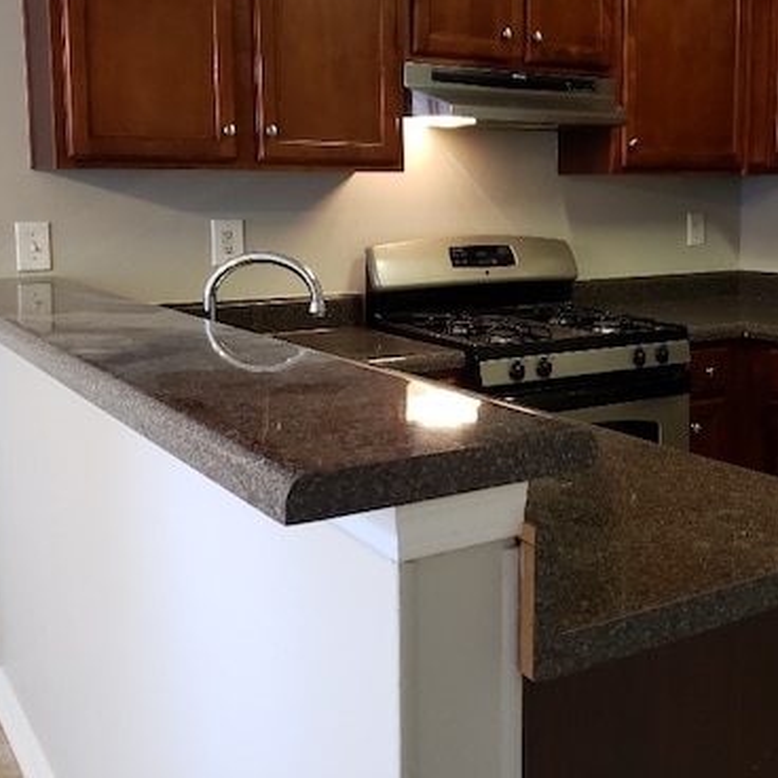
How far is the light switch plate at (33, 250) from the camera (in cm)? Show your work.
Edges: (33, 220), (33, 272)
Physical size ≈ 14.0 cm
Apparent size = 272 − 220 = 52 px
Focal length ≈ 960 px
Distance from the camera = focal length × physical size / apparent size = 960 × 14.0 / 52 = 258.5 cm
